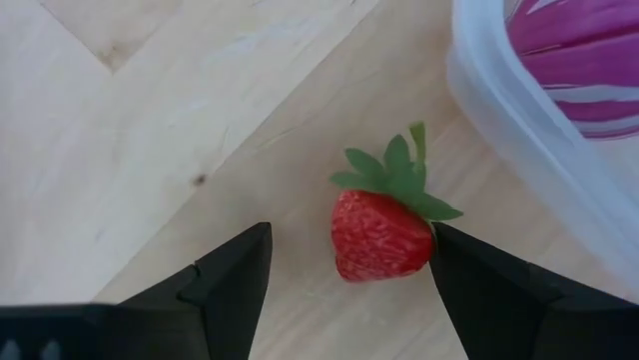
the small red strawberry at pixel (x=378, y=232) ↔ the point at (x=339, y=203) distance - 16 mm
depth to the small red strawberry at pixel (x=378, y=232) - 94 mm
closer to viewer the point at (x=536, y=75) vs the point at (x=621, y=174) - the point at (x=536, y=75)
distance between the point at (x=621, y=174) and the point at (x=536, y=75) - 75 mm
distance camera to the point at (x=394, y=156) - 113 mm
